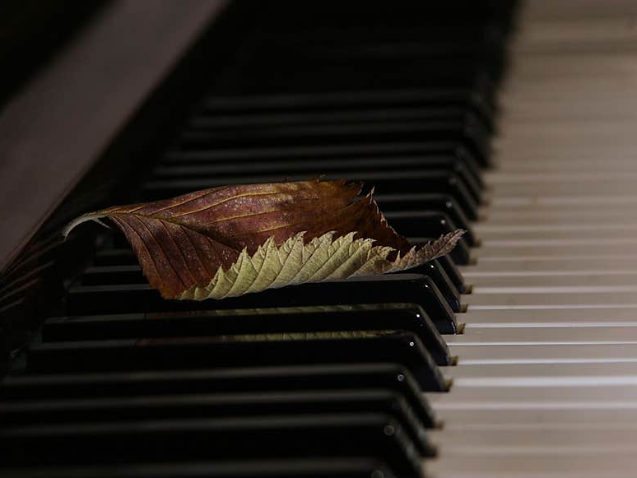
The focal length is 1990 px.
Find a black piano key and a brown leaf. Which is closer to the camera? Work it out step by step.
Black piano key: at (186, 472), depth ≈ 38.1 cm
Brown leaf: at (252, 225), depth ≈ 45.4 cm
Depths: 38.1 < 45.4
Closer to the camera: black piano key
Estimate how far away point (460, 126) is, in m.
0.585
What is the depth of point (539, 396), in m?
0.410
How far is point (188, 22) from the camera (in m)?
0.588
